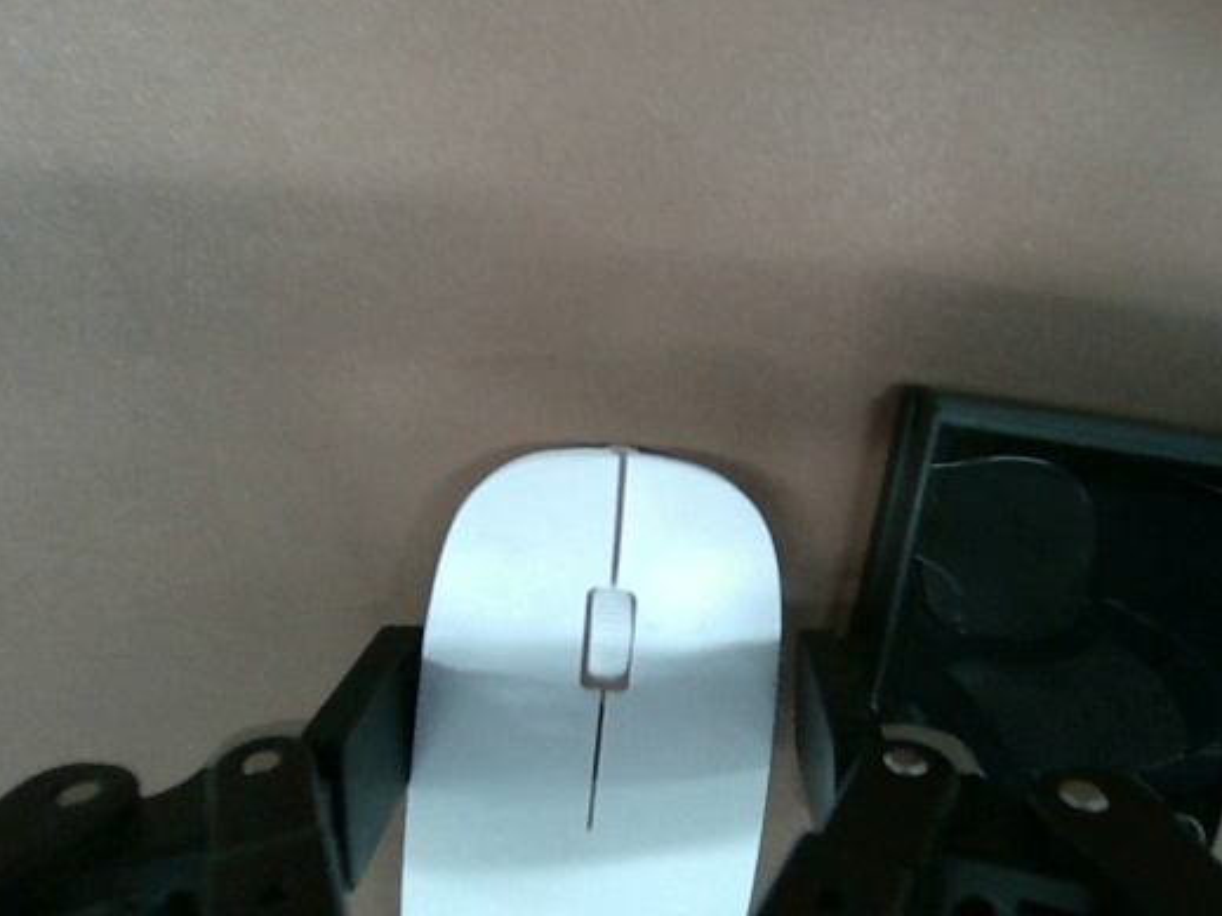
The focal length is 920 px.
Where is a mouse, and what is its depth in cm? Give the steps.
Position in the image: (594, 721)
Opposite edges: (423, 674), (775, 699)
Span in pixels = sqrt((775 - 423)**2 + (699 - 674)**2) = 353 px
True span ~ 5.6 cm
Distance = focal length * true span / span in pixels = 920 * 5.6 / 353 = 14.6 cm
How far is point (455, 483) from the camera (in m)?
0.152
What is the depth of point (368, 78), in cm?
14.1
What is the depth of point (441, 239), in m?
0.146
